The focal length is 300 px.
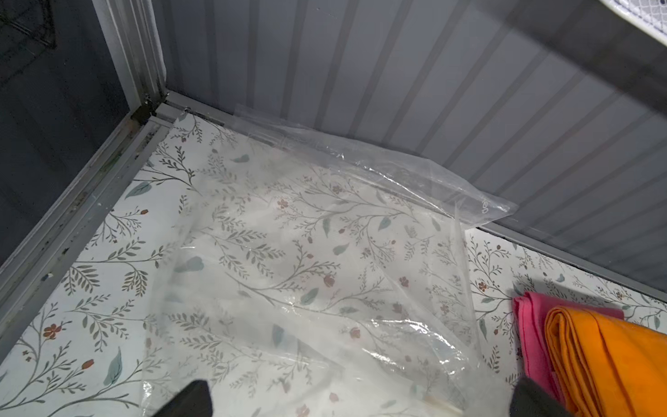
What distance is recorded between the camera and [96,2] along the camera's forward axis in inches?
15.51

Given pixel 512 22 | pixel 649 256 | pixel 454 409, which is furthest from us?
pixel 649 256

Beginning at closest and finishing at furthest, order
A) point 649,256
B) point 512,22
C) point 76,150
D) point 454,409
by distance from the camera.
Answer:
1. point 512,22
2. point 454,409
3. point 76,150
4. point 649,256

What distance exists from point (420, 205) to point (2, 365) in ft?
1.75

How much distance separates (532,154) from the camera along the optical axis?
45.3 cm

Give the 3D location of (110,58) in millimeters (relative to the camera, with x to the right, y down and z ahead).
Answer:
(-298, -188, 445)

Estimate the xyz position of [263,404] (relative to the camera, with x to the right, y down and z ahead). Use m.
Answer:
(-0.076, 0.203, 0.335)

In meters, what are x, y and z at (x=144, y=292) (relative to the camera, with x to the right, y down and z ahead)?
(-0.211, 0.090, 0.360)

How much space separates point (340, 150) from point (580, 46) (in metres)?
0.34

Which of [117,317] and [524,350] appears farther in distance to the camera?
[524,350]

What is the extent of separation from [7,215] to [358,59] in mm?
442

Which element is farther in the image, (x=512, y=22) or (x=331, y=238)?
(x=331, y=238)

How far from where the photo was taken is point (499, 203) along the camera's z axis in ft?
1.78

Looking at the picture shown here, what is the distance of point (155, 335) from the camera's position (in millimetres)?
343

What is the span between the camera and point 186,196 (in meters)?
0.43

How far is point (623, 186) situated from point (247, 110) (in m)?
0.62

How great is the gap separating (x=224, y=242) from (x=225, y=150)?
141 mm

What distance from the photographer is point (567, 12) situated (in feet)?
1.03

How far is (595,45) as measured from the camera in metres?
0.33

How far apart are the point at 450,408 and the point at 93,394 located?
0.40 metres

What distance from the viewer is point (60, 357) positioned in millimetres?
315

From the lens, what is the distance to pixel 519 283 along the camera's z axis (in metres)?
0.51

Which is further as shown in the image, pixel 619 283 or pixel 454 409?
pixel 619 283
